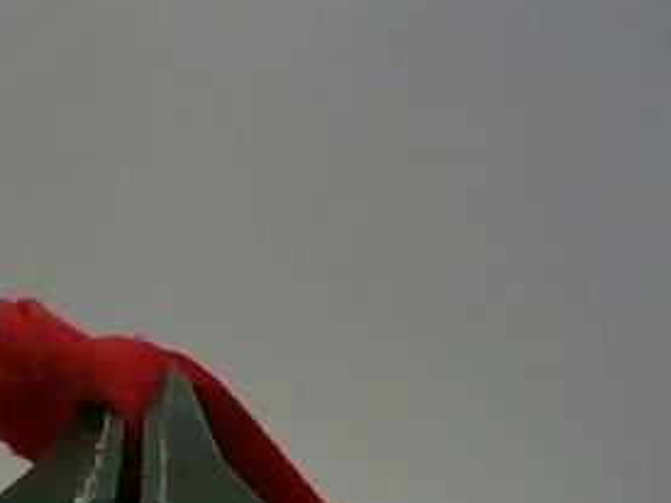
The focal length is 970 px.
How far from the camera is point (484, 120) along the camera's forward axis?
704 mm

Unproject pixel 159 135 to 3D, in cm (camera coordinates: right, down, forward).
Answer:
(-12.7, -8.3, 68.5)

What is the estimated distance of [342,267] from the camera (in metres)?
0.747

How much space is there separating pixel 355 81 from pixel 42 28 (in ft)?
0.717

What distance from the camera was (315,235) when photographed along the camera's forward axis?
73.3cm

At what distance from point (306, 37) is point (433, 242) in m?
0.184

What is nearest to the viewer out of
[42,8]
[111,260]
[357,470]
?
[42,8]

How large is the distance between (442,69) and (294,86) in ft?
0.335

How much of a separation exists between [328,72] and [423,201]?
122 millimetres

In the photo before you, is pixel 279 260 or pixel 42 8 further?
pixel 279 260

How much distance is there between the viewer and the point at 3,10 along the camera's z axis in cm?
63.3

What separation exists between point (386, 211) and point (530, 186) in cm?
10.4

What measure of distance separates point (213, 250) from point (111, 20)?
18.8 cm

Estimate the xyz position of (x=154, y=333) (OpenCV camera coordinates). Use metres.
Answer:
(-0.144, 0.065, 0.758)

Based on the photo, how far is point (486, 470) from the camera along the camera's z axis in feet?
2.800

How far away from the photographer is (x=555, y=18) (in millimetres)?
677

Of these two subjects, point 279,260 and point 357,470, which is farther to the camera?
point 357,470

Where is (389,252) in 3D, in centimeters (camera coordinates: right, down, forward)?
(3.8, 0.1, 74.5)

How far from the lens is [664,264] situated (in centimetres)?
76.8

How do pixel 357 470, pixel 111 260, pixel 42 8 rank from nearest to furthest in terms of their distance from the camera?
pixel 42 8, pixel 111 260, pixel 357 470

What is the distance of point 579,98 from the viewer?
704mm

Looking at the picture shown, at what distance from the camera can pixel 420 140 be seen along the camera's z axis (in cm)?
70.6

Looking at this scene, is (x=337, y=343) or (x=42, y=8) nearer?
(x=42, y=8)
